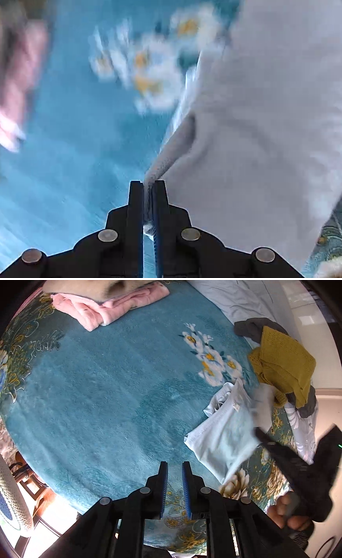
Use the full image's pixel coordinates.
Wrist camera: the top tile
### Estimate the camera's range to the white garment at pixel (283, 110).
About 0.194 m

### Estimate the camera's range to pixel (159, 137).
About 0.276 m

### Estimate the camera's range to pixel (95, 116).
About 0.315 m

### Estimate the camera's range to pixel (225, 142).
About 0.187 m

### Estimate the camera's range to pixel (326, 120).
About 0.183 m

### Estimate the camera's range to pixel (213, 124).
About 0.188 m

